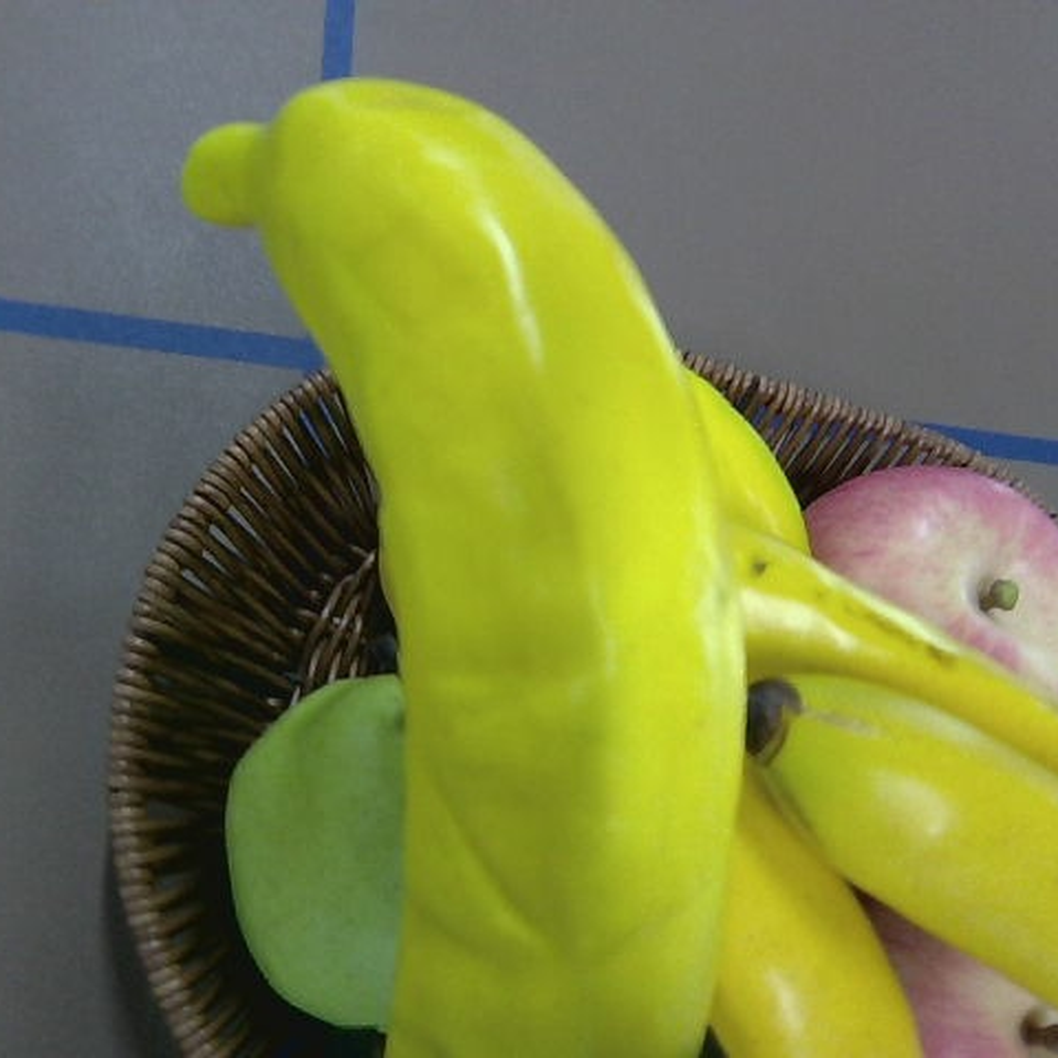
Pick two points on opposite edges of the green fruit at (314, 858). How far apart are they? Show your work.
Actual span ≈ 6.9 cm
Edges: (314, 693), (314, 1015)
Span in the image = 1015 − 693 = 322 px
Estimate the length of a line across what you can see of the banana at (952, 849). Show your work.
Actual span ≈ 3.7 cm
Edges: (911, 920), (1012, 749)
Span in the image = √((1012 − 911)² + (920 − 749)²) = 199 px
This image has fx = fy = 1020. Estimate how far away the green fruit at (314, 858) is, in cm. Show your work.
Depth = focal length × actual span ÷ span in the image = 1020 × 6.9 ÷ 322 = 21.9 cm
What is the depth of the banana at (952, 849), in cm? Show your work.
Depth = focal length × actual span ÷ span in the image = 1020 × 3.7 ÷ 199 = 19.0 cm
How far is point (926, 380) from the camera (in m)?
0.37
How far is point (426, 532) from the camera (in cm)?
11.8
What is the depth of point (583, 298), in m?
0.12
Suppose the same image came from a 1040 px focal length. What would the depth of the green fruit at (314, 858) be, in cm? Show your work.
Depth = focal length × actual span ÷ span in the image = 1040 × 6.9 ÷ 322 = 22.3 cm
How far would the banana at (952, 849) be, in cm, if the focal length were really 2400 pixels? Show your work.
Depth = focal length × actual span ÷ span in the image = 2400 × 3.7 ÷ 199 = 44.6 cm
